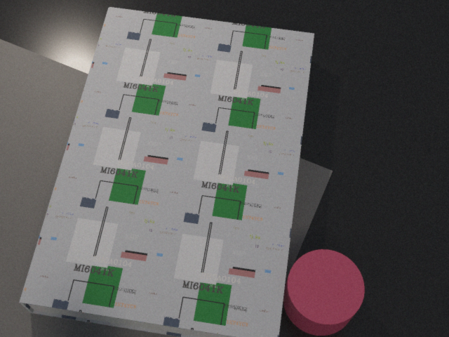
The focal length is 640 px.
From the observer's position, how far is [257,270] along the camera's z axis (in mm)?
424

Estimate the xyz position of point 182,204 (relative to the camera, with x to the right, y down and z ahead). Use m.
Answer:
(-0.029, 0.025, 0.444)

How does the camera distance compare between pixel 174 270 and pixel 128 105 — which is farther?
pixel 128 105

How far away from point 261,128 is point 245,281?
116 millimetres

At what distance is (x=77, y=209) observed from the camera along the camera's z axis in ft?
1.450

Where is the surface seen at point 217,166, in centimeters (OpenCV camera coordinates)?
(-0.5, -0.2, 45.8)

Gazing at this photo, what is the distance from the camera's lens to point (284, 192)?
1.473 ft

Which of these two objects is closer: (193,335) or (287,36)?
(193,335)

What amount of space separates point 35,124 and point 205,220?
166mm

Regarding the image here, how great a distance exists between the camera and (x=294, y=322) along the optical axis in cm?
43.5

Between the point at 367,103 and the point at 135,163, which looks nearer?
the point at 135,163

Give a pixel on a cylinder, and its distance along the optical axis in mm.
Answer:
[323,292], 414 mm

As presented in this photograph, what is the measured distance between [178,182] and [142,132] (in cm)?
4.9

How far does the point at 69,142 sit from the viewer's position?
465mm

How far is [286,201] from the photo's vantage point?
0.446 m

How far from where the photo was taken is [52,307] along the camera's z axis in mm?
422

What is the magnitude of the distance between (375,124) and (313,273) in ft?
0.492

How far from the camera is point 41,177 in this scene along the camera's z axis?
485 millimetres
